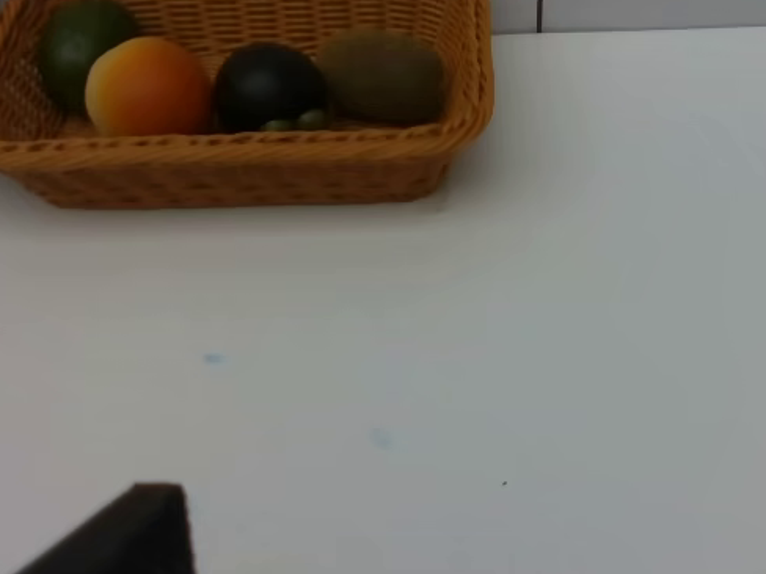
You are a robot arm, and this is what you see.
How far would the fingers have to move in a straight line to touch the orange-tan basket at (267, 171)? Around 0.422m.
